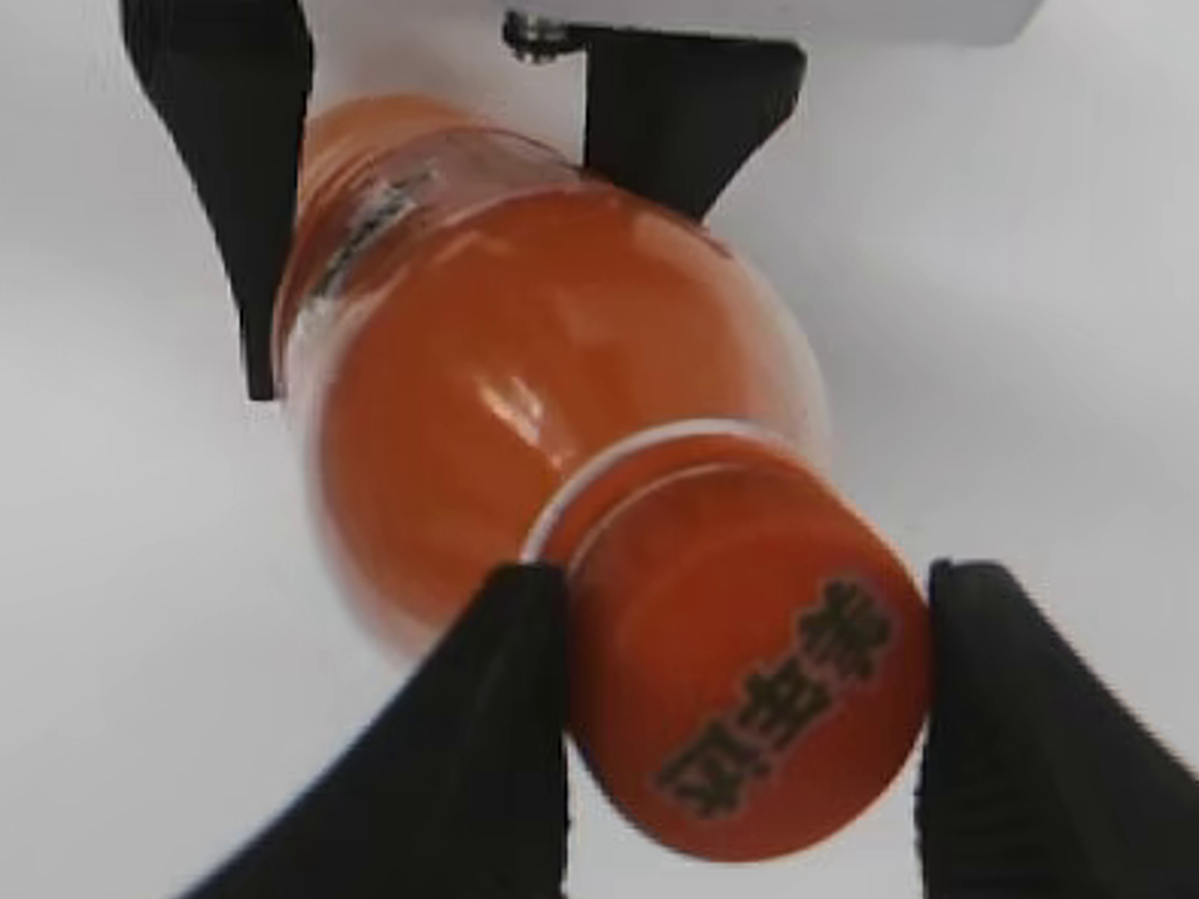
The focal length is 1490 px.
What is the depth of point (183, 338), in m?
0.32
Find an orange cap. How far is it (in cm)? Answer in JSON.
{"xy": [748, 630], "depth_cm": 11.0}
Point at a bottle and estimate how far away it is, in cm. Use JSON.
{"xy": [532, 369], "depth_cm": 14.7}
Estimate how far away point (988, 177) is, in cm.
37.6
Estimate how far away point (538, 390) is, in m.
0.14
